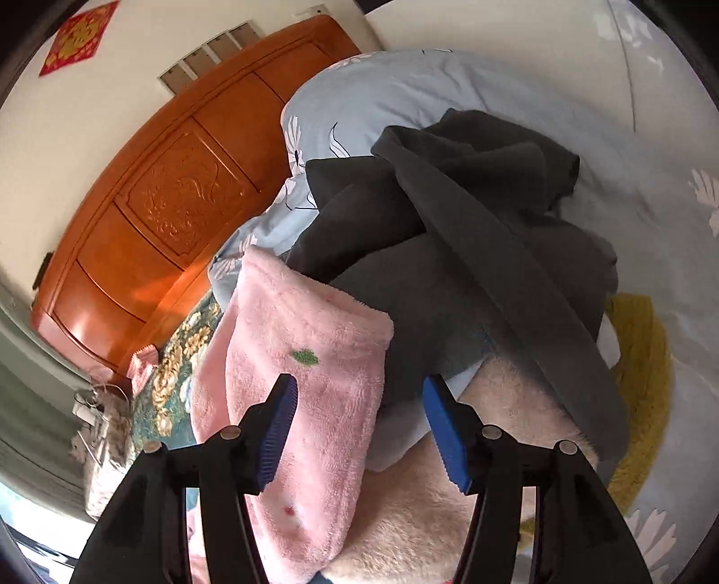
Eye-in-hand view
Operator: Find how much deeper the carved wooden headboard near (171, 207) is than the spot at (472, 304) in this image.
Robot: 54.0 centimetres
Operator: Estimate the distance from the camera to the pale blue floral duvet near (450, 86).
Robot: 33.6 centimetres
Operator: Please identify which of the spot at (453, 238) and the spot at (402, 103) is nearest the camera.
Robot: the spot at (453, 238)
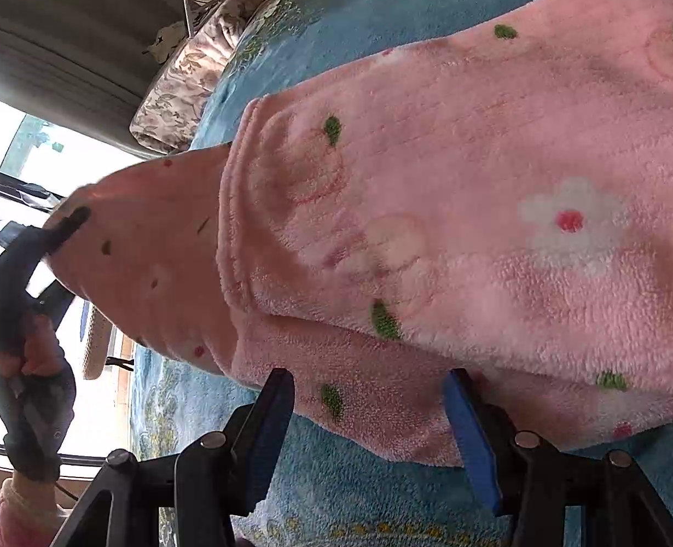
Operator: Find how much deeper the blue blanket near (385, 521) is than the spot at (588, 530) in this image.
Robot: 9.1 centimetres
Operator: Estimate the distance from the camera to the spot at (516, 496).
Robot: 5.5 centimetres
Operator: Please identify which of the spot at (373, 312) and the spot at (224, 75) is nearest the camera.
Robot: the spot at (373, 312)
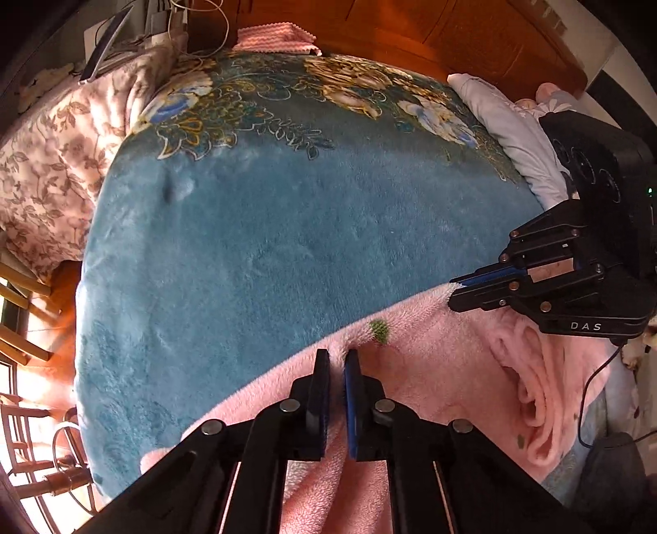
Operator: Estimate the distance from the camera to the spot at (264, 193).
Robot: 21.3 centimetres
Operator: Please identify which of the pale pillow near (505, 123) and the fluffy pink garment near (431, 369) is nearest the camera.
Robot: the fluffy pink garment
